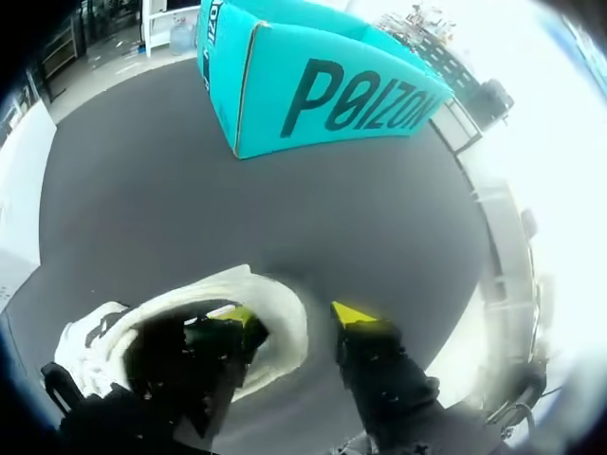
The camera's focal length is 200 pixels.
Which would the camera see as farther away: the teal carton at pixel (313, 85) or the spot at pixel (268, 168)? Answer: the spot at pixel (268, 168)
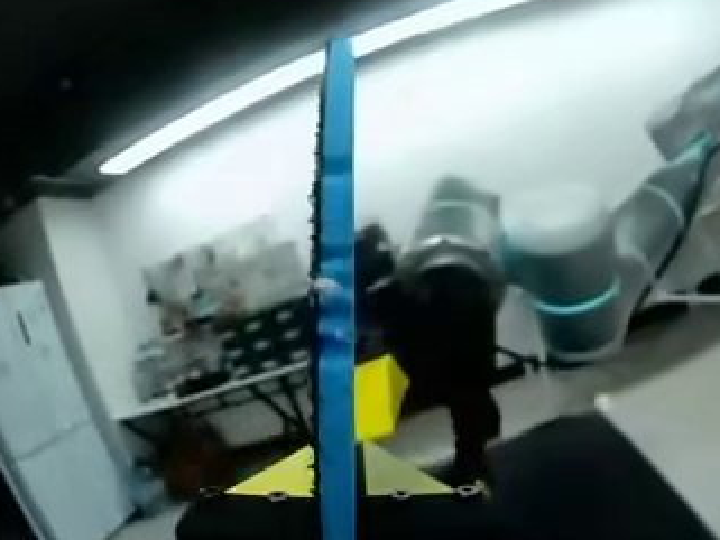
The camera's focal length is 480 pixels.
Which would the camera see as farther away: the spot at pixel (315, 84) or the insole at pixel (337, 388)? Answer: the spot at pixel (315, 84)
